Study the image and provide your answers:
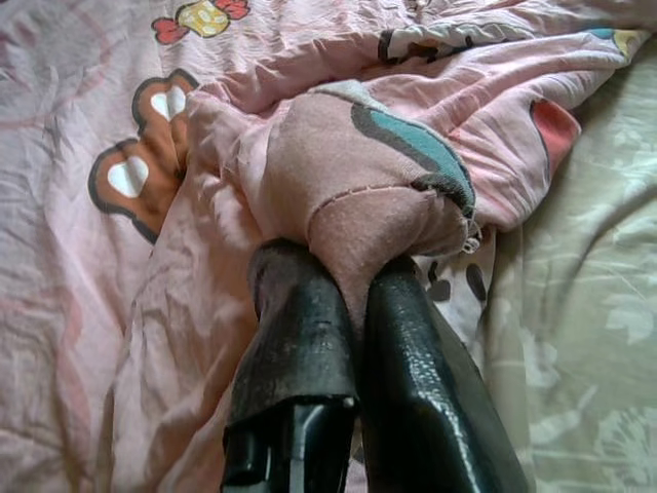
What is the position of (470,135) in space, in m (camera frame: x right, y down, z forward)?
(0.113, -0.083, 0.318)

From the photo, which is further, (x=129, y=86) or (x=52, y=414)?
(x=129, y=86)

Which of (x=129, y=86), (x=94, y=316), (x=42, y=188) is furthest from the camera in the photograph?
(x=129, y=86)

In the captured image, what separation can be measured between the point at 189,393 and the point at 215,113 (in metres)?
0.199

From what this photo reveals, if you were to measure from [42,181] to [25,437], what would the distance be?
0.219m

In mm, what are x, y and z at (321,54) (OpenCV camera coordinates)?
(-3, -179, 391)

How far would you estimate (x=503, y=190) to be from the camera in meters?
0.291

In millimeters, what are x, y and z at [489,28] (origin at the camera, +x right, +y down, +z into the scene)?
(160, -207, 395)

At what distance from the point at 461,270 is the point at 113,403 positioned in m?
0.240

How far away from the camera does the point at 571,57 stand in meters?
0.365

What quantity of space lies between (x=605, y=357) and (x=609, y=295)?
0.051 metres

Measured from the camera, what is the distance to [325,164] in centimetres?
8.1

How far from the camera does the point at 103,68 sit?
0.445 m

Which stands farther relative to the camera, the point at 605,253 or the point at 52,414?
the point at 605,253

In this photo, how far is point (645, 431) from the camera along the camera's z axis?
261mm

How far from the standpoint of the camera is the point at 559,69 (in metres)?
0.360

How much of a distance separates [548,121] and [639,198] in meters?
0.115

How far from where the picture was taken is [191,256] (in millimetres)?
268

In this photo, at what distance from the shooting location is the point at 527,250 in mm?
328

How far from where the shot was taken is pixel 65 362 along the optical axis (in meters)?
0.274

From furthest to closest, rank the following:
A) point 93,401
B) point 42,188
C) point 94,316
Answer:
point 42,188 > point 94,316 > point 93,401

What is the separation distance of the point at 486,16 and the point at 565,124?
0.484 ft

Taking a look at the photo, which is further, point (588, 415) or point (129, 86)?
point (129, 86)
